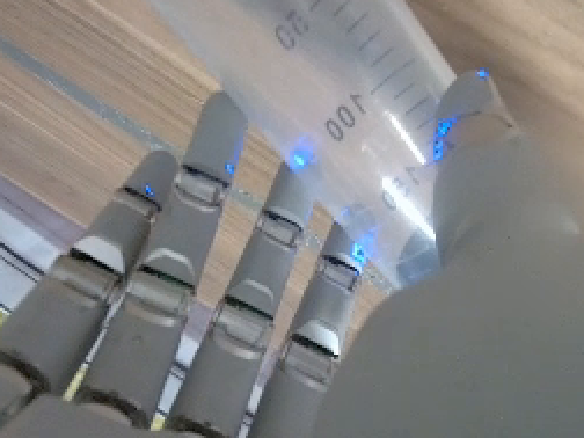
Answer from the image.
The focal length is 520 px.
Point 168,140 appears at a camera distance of 36.5 cm.
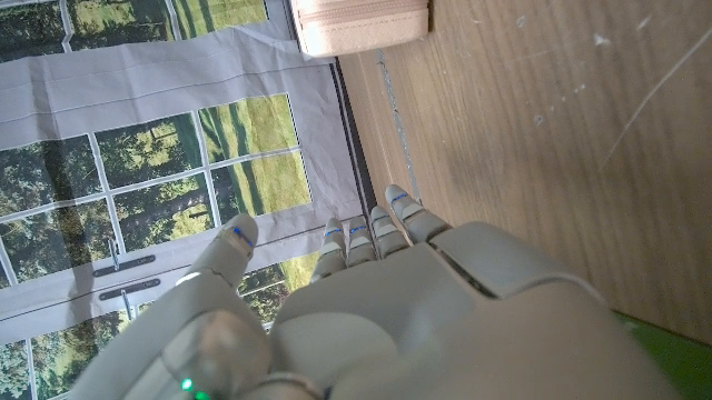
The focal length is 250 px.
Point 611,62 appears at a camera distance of 9.3 cm.
